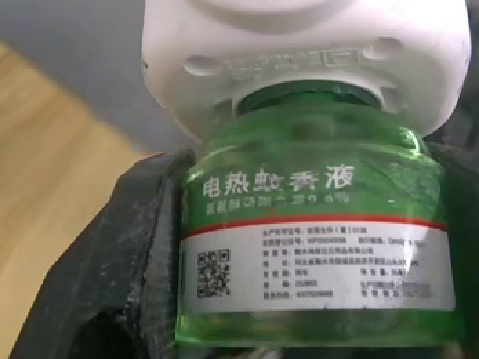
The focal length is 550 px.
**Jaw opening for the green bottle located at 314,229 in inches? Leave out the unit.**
1.4

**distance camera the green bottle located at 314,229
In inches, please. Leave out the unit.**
2.7

